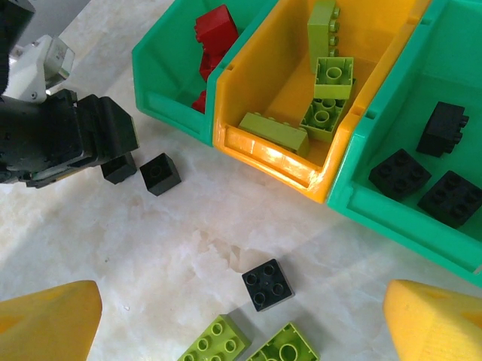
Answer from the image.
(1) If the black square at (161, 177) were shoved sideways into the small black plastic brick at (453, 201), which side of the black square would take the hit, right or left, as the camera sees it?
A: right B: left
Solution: A
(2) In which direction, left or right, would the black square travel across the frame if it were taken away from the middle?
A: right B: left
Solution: B
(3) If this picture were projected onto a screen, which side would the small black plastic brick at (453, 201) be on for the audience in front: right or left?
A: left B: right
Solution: B
